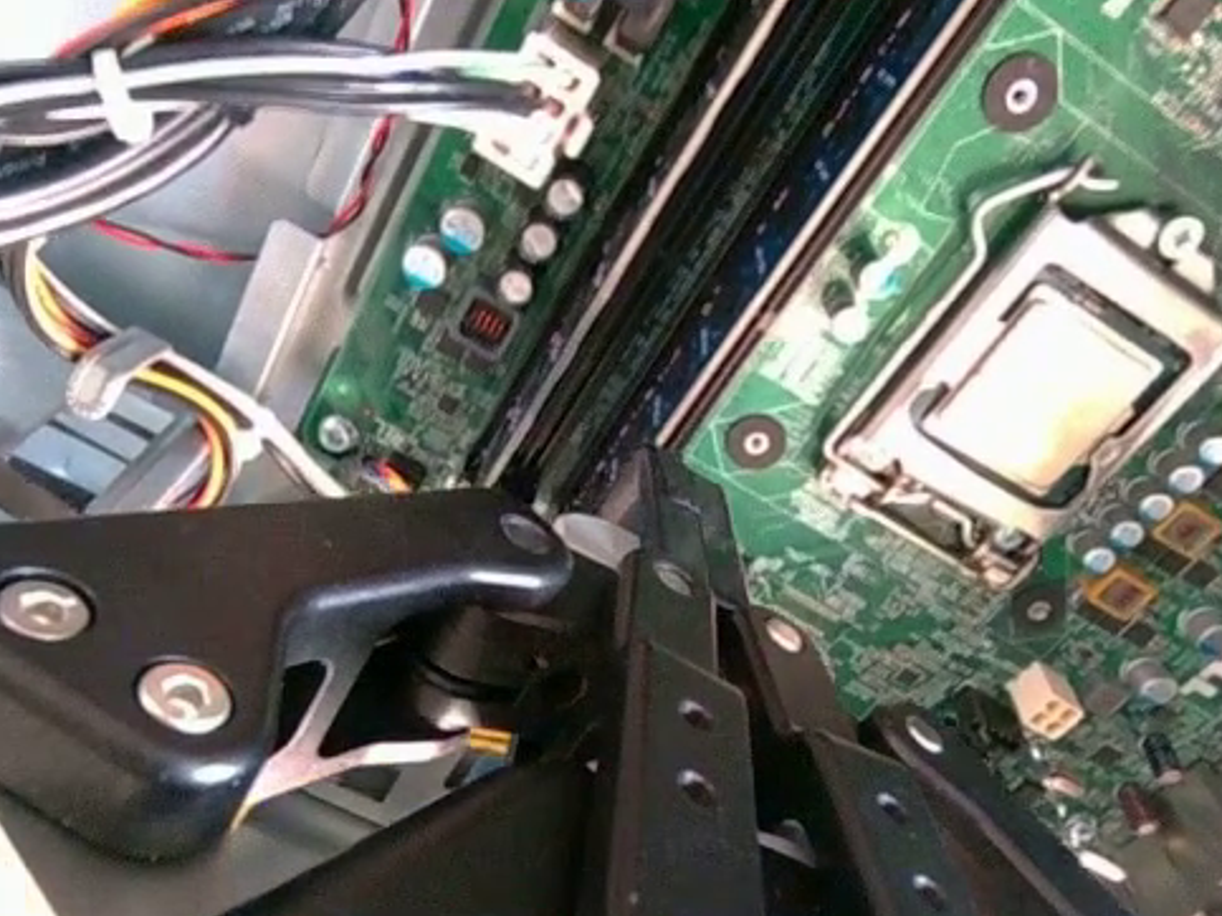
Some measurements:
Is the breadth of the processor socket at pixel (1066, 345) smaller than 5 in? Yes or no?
yes
